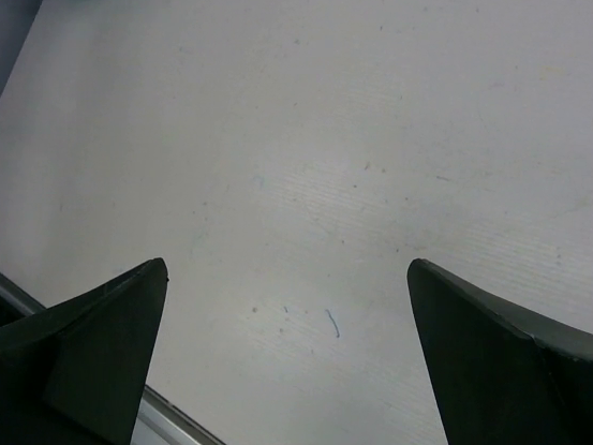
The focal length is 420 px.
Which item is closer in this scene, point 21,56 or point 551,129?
point 551,129

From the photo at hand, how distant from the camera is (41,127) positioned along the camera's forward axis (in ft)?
1.954

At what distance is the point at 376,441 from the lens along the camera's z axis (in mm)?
311

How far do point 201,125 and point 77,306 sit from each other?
1.258ft

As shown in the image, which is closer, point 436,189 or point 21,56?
point 436,189

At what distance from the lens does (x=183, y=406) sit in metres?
0.390

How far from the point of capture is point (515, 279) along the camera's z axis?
0.294 meters

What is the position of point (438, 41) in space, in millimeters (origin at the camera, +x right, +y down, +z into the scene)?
(121, -155, 357)

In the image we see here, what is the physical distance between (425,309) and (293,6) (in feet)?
1.300

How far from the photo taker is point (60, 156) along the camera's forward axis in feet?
1.833

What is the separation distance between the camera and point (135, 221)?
46.9cm

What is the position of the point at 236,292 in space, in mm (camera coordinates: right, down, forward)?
(-56, 64, 391)

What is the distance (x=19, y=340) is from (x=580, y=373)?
93 millimetres

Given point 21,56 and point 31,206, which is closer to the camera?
point 31,206

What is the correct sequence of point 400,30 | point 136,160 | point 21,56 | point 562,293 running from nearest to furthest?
point 562,293
point 400,30
point 136,160
point 21,56

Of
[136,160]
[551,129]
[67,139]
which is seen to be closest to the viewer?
[551,129]

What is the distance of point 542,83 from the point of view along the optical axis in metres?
0.313

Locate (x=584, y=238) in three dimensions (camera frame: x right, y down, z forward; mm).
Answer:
(193, 11, 281)

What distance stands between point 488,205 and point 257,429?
0.259m

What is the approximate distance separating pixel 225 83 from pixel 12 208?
373mm

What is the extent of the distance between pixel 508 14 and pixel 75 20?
1.940ft

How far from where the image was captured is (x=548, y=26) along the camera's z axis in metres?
0.320

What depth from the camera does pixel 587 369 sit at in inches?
2.48
